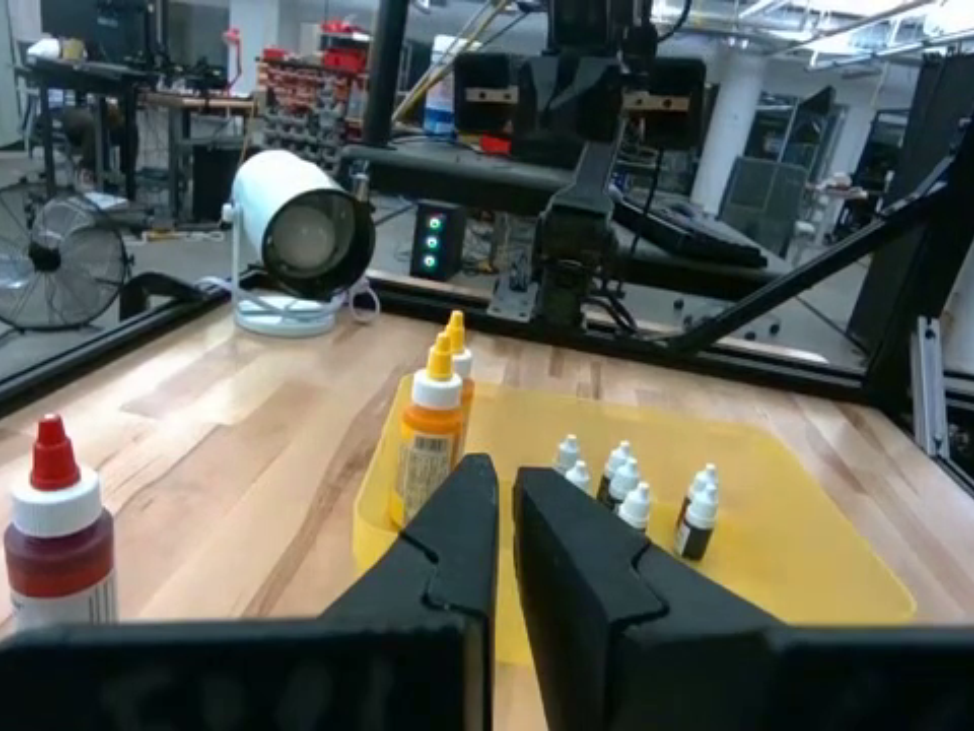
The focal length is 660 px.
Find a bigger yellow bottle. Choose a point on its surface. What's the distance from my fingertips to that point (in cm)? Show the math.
Where the fingertips would meet: at (513, 486), depth ≈ 11.0 cm
Bigger yellow bottle: at (431, 417), depth ≈ 36.1 cm
Forward = object depth - fingertip depth = 36.1 - 11.0 = 25.1 cm
Right of the fingertips ≈ -2.2 cm
Down from the fingertips ≈ 0.6 cm
Total distance = sqrt(forward^2 + right^2 + down^2) = sqrt(25.1^2 + (-2.2)^2 + 0.6^2) = 25.2 cm
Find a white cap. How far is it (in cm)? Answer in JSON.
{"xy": [623, 480], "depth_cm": 40.3}
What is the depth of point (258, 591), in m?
0.347
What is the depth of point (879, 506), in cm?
51.7
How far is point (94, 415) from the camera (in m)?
0.477
